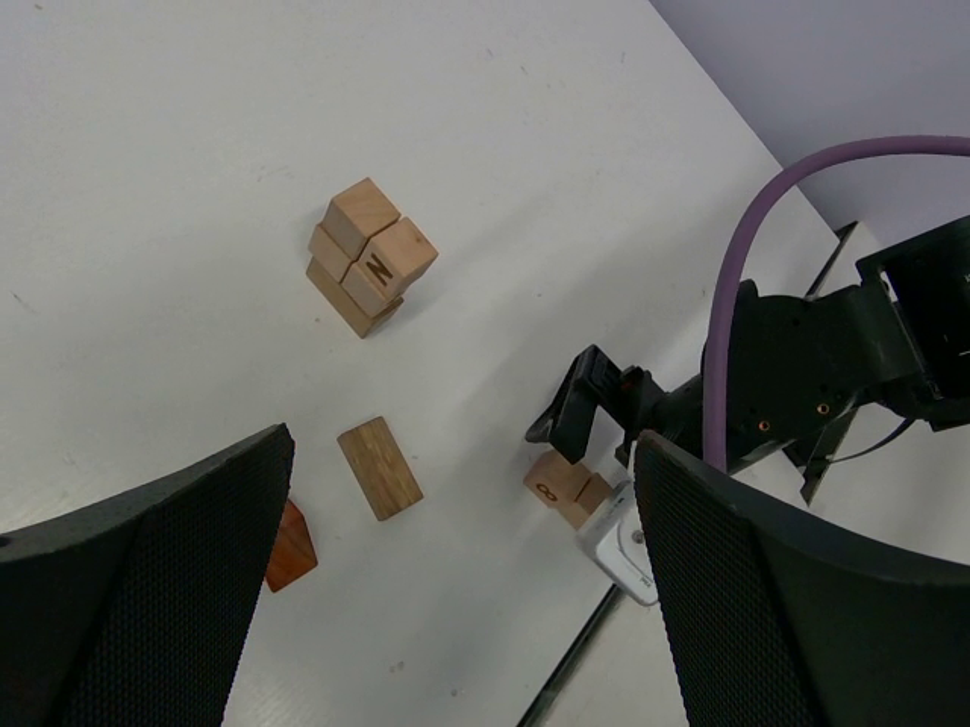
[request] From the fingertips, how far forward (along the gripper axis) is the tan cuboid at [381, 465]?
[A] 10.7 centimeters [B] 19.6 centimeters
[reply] [A] 10.7 centimeters
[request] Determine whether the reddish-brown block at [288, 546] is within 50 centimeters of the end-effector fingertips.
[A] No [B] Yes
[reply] [B] Yes
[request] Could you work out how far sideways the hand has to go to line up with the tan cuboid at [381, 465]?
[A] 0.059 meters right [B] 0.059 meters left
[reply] [B] 0.059 meters left
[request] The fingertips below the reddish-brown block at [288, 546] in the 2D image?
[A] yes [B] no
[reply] [B] no
